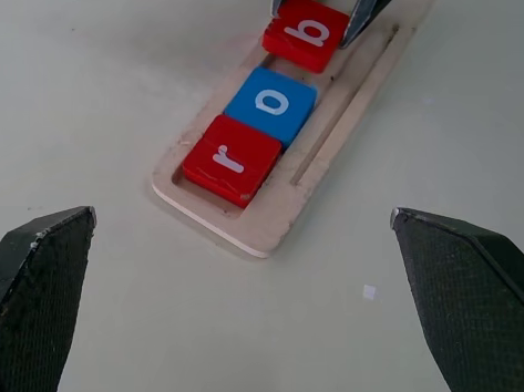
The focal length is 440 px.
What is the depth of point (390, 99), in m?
0.194
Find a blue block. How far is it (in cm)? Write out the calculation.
Position in the image: (275, 104)
Edge pixels: (242, 86), (305, 120)
Apparent span = √((305 - 242)² + (120 - 86)²) = 72 px
Actual span ≈ 3.1 cm
Depth = focal length · actual span / apparent span = 440 · 3.1 / 72 = 18.9 cm
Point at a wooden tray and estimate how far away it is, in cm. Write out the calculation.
Position in the image: (358, 69)
Edge pixels: (245, 62), (351, 132)
Apparent span = √((351 - 245)² + (132 - 62)²) = 127 px
Actual span ≈ 5.8 cm
Depth = focal length · actual span / apparent span = 440 · 5.8 / 127 = 20.1 cm
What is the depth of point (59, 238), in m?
0.081
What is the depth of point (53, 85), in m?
0.203
